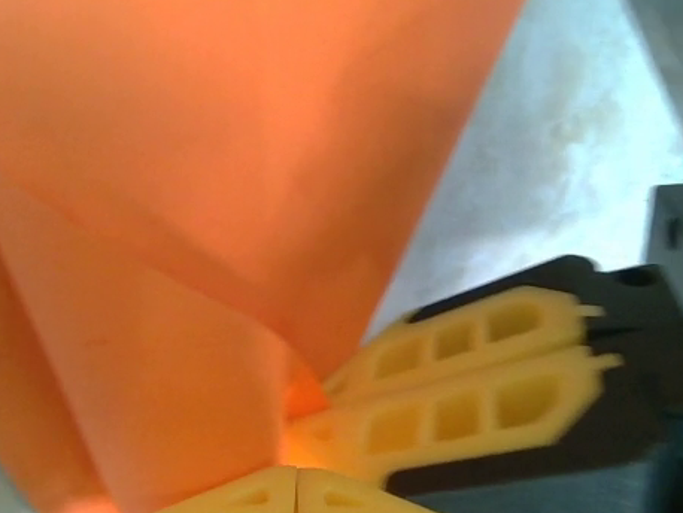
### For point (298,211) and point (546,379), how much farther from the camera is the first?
Something like 2.3 cm.

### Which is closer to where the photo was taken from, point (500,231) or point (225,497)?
Point (225,497) sits closer.

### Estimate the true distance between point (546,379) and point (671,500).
Roughly 2.1 cm.

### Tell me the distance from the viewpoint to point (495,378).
It's about 9.1 cm away.

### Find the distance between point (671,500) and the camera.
It's about 7.7 cm away.

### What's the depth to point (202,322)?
I'd say 9.5 cm.

